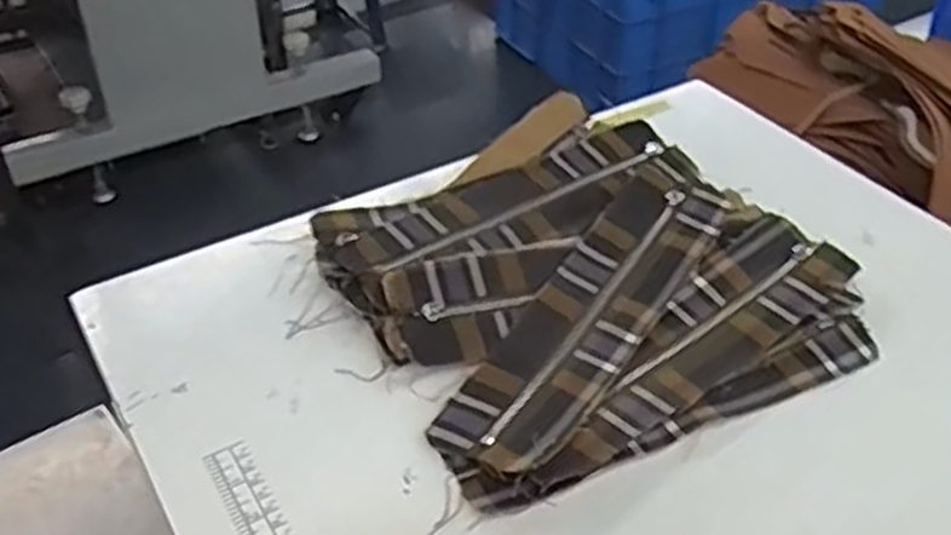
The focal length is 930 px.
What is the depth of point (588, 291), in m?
0.553
